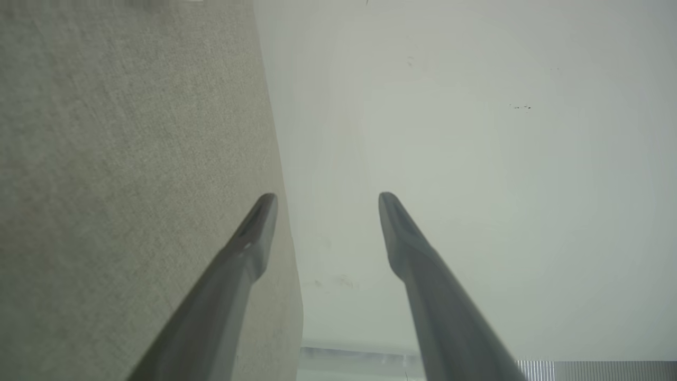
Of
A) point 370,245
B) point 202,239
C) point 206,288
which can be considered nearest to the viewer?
point 206,288

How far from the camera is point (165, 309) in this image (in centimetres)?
17.2

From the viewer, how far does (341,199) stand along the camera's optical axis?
733 mm

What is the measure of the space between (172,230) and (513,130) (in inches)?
27.03

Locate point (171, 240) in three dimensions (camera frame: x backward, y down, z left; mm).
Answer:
(-175, 40, 113)

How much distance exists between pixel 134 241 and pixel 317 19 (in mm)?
507

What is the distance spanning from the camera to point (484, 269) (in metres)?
0.82

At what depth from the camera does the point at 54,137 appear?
0.11 m

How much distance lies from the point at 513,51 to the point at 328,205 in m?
0.56

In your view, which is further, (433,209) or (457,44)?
(433,209)

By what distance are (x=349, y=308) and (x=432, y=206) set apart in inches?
22.55

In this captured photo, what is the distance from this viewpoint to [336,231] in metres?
0.80

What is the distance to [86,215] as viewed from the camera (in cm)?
12.1

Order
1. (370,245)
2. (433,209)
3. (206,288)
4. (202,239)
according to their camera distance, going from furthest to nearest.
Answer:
(370,245) → (433,209) → (202,239) → (206,288)

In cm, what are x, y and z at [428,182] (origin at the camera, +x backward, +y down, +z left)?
(-68.1, 0.2, -24.0)

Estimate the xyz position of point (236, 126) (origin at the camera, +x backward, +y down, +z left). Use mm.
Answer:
(-263, -57, 102)

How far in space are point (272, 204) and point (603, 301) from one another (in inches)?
47.87

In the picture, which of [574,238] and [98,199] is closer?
[98,199]

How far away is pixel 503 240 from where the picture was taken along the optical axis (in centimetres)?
75.5

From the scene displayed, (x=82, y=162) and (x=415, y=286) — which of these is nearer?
(x=415, y=286)

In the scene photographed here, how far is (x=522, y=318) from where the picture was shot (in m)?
0.91

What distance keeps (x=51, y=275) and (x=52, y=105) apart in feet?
0.25

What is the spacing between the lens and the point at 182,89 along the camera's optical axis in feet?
0.59
